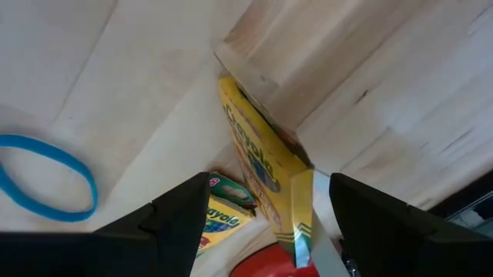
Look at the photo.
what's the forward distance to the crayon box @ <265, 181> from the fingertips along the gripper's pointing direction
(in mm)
10 mm
